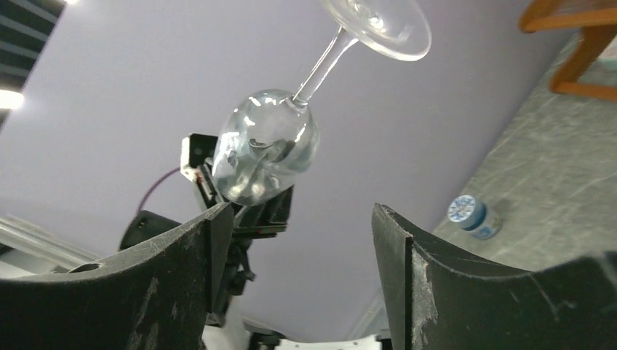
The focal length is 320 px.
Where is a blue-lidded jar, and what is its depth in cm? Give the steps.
Location: (472, 215)
Opposite edges: (466, 230), (484, 203)
Span in pixels = √((484 - 466)² + (230 - 203)²) = 32 px
Real span ≈ 6.0 cm
Depth = focal length × real span / span in pixels = 320 × 6.0 / 32 = 60.0 cm
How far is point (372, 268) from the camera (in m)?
0.761
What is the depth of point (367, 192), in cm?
71.3
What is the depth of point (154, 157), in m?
0.633
